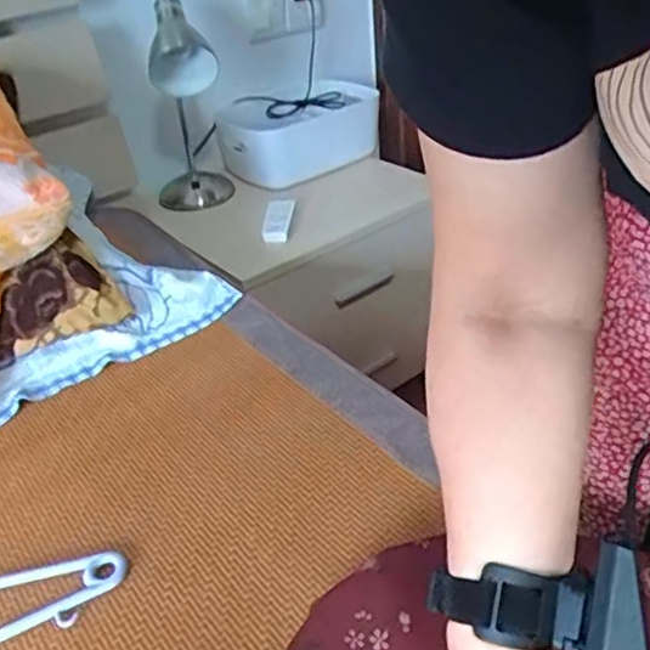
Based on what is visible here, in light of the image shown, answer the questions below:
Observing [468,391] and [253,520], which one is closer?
[468,391]

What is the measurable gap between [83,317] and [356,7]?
972mm

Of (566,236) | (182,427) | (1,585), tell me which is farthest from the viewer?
(182,427)

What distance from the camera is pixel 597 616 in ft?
1.119

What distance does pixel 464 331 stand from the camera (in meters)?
0.356

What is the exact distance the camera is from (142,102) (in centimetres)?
120.8

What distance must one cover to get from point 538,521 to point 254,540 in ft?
0.990

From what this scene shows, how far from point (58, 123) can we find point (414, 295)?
0.641 m

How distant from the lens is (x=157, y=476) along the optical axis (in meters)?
0.651

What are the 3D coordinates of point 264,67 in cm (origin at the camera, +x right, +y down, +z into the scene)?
(-11.5, -48.9, 133.9)

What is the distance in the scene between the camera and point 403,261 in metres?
1.226

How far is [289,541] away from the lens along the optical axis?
576mm

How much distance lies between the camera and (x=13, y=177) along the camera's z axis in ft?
2.343

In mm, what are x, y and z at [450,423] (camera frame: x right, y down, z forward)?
(63, 49, 355)

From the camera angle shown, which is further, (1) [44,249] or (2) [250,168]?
(2) [250,168]

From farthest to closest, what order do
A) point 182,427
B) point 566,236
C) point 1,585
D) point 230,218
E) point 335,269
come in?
point 230,218, point 335,269, point 182,427, point 1,585, point 566,236

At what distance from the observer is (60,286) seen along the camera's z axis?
773 mm

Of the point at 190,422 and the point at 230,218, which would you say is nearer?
the point at 190,422

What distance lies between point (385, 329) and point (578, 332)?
0.881 m

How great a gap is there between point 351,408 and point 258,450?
0.323 ft

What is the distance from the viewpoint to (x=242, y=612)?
0.530 metres

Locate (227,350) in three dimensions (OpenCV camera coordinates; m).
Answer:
(-0.110, 0.029, 0.798)

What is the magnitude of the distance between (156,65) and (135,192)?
234 millimetres
